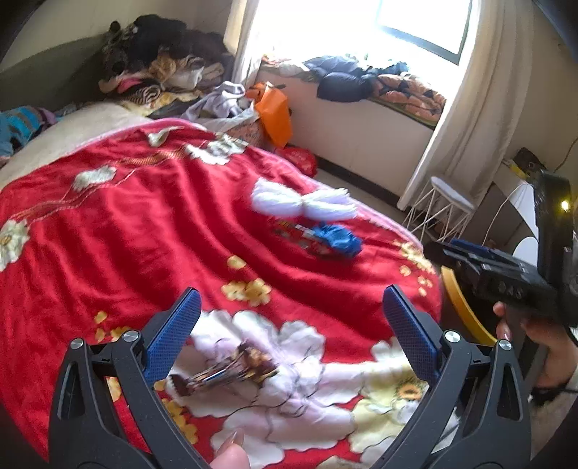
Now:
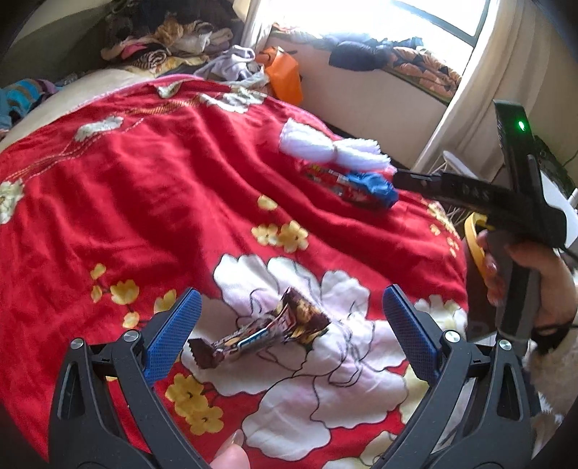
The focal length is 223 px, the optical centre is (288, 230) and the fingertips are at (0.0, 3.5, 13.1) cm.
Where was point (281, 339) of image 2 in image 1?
[237, 378]
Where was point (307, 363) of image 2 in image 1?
[260, 397]
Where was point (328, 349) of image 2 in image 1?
[277, 388]
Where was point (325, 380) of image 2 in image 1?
[276, 411]
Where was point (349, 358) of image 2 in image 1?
[295, 395]
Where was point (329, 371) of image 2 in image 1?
[278, 404]
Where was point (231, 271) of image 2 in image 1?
[203, 323]
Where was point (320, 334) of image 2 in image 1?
[269, 376]
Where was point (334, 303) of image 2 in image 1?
[291, 349]
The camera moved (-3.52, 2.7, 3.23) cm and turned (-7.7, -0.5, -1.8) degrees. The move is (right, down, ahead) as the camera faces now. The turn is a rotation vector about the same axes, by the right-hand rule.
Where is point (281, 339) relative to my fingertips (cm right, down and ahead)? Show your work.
Match in image 1: (237, 378)
Lens distortion: too large to triangulate
Depth ≈ 11.6 cm
Right of the camera ≈ -0.4 cm
Down from the camera ≈ 6.2 cm
Offset = (right, down, depth) − fingertips = (-0.4, 6.2, 11.6) − (0.0, 3.5, 13.1) = (-0.4, 2.7, -1.5) cm
Is that point where the fingertips would close? no
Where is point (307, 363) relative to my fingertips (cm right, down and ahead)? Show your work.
Match in image 1: (260, 397)
Lens distortion: too large to triangulate
Depth ≈ 11.6 cm
Right of the camera ≈ 1.1 cm
Down from the camera ≈ 8.0 cm
Offset = (right, down, depth) − fingertips = (1.1, 8.0, 11.6) − (0.0, 3.5, 13.1) = (1.1, 4.5, -1.5) cm
Is that point where the fingertips would close? no
